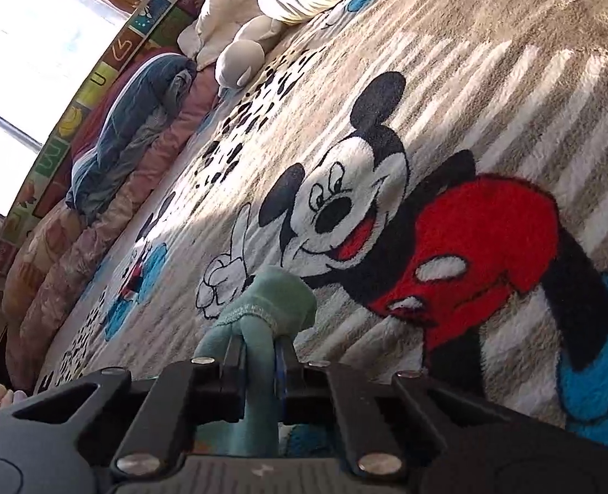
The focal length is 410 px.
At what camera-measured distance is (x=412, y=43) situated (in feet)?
0.955

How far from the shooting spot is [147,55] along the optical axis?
4.021 feet

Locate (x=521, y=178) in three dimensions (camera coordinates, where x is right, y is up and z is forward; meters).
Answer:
(0.092, 0.028, 0.154)

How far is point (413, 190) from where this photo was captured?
0.208m

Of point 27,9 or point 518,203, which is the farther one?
point 27,9

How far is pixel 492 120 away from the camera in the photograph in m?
0.185

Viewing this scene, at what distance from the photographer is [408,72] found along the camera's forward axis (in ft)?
0.889

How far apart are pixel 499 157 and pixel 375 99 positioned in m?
0.142

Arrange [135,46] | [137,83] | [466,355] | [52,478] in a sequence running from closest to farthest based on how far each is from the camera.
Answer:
[52,478] → [466,355] → [137,83] → [135,46]

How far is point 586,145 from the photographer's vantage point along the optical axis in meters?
0.132

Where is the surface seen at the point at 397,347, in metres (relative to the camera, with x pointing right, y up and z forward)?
(0.038, -0.040, 0.161)

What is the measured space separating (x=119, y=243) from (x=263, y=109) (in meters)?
0.685

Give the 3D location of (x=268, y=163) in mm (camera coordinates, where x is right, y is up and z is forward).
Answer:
(-34, 82, 402)

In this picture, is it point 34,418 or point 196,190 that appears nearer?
point 34,418

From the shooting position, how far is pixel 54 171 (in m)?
1.417

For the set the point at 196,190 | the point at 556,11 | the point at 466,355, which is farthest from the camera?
the point at 196,190

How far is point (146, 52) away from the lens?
4.415 ft

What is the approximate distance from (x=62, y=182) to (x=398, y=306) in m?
1.652

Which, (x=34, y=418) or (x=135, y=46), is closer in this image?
(x=34, y=418)

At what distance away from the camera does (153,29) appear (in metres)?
1.308

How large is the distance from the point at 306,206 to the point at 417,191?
10.0 cm

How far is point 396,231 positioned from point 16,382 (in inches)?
65.19

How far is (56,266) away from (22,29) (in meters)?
0.999
